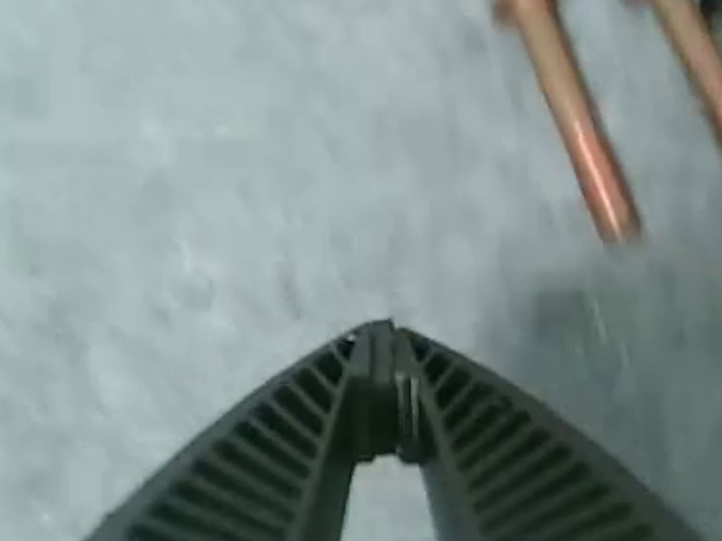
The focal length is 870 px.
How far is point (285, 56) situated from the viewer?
24.7cm

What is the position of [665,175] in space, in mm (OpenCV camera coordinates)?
(71, -22, 196)

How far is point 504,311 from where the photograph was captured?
0.20m

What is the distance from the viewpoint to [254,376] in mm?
215

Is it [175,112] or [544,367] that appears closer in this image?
[544,367]

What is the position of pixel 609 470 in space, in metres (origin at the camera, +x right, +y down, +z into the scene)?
(0.027, 0.022, 0.095)

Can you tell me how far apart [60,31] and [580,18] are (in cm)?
16.5

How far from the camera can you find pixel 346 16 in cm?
24.5

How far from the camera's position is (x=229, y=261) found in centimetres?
22.9

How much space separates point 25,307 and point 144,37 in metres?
0.09

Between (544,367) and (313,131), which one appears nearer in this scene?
(544,367)

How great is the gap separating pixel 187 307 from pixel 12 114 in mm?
97

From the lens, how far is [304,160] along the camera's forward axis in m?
0.23

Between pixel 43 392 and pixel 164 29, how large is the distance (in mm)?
111

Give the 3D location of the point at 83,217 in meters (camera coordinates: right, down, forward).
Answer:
(-0.077, -0.015, 0.251)

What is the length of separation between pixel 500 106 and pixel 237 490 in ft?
0.47

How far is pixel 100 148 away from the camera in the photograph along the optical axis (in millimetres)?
258

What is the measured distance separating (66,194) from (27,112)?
36 millimetres

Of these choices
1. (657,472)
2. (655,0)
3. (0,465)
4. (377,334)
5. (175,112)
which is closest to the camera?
(377,334)

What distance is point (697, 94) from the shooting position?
0.20 m

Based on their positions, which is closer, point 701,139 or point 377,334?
point 377,334

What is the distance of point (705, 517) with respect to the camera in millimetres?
170

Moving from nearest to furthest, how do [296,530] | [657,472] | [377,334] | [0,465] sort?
1. [296,530]
2. [377,334]
3. [657,472]
4. [0,465]
